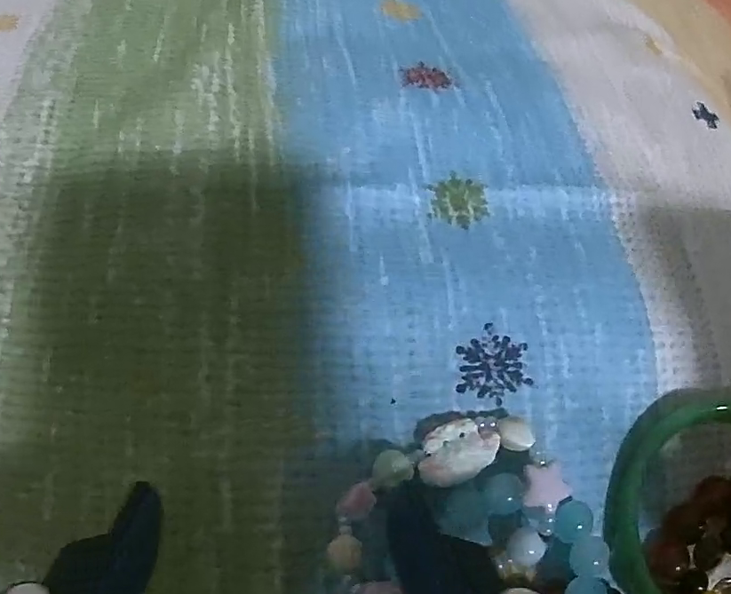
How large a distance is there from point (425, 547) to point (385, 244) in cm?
9.5

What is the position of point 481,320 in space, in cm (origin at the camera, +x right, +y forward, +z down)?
(3.4, 15.9, 0.6)

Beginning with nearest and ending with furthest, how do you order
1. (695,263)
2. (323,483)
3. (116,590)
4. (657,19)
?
(116,590)
(323,483)
(695,263)
(657,19)

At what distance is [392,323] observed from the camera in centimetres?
15.4

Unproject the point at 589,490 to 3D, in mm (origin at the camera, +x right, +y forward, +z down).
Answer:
(66, 141, 53)

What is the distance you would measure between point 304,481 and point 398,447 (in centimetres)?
2.6

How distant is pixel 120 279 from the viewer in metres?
0.15

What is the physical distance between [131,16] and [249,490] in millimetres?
200

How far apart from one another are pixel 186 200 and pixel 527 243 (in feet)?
0.36

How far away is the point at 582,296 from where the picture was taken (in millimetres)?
167

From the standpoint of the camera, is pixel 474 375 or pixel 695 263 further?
pixel 695 263

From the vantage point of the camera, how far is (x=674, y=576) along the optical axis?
0.426ft

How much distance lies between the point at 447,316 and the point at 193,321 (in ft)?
0.24

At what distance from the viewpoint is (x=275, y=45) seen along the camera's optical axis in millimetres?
200

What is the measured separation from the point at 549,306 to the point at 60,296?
14.6cm

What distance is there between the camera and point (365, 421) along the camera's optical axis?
0.461ft

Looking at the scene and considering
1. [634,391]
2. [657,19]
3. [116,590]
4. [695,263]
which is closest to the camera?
[116,590]

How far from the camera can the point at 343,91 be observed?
193 millimetres

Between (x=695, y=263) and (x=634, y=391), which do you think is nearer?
(x=634, y=391)

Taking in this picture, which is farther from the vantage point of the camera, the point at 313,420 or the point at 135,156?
the point at 135,156

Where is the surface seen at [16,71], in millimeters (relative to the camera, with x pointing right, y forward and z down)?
(-138, 178, -99)

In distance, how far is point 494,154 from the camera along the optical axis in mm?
189

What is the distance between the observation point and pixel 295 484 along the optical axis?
0.426 ft
